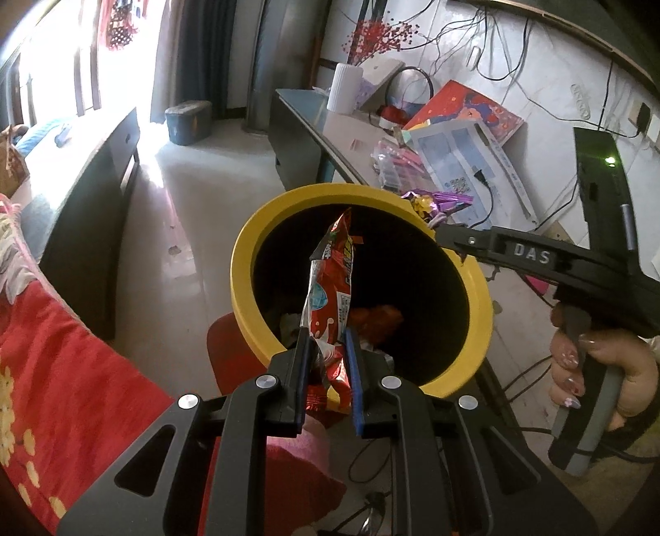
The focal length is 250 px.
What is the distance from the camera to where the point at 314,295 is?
12.1cm

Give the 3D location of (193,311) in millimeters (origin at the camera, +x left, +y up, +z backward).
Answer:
(422, -130, -710)

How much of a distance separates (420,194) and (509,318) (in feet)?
0.965

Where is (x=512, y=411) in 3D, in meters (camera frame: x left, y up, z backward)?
(-0.255, -0.194, -0.239)

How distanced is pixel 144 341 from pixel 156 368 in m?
0.099

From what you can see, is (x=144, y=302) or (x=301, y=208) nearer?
(x=301, y=208)

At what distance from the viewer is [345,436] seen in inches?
20.70

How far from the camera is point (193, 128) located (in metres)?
1.259

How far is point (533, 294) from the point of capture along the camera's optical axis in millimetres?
391

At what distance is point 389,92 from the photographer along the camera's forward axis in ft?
2.682

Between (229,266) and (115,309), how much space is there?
1.516ft

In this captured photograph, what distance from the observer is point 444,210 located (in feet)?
0.634

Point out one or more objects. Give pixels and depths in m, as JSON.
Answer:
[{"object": "bin", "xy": [247, 305], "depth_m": 0.186}]

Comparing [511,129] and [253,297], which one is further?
[511,129]

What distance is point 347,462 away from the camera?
19.00 inches

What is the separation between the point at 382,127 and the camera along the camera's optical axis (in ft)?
2.503

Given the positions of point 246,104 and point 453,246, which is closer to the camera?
point 453,246

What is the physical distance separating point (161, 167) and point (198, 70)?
0.767m
